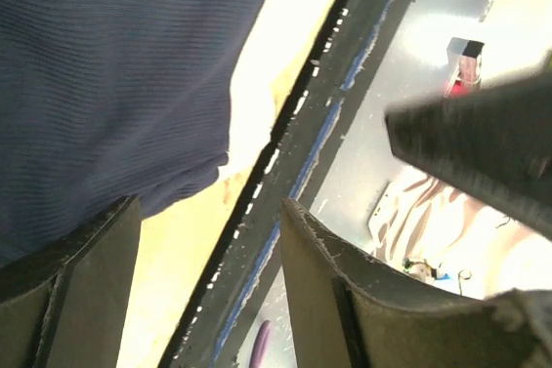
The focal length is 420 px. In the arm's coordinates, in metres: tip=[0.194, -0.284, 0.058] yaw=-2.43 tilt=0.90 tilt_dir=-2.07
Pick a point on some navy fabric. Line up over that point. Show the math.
Navy fabric: at (30, 23)
Going straight down, the gripper lands at: (136, 161)
Offset right in the picture ≈ -0.030 m
Offset up in the picture ≈ 0.064 m
Picture right, in the arm's axes = (cos(yaw), sin(yaw)) = (cos(-2.43), sin(-2.43)) = (-0.757, -0.653)
Picture up, in the arm's axes = (-sin(yaw), cos(yaw)) = (0.653, -0.757)
Move = offset right × picture right + offset up × picture up = -0.030 × (-0.757, -0.653) + 0.064 × (0.653, -0.757) = (0.065, -0.029) m
Goal = tip + move = (0.194, -0.284) + (0.065, -0.029) = (0.259, -0.313) m
Length of the move = √(0.065² + (-0.029)²) = 0.071 m
Lined up to begin with (within 0.02 m)? 0.071 ≥ 0.02, so no
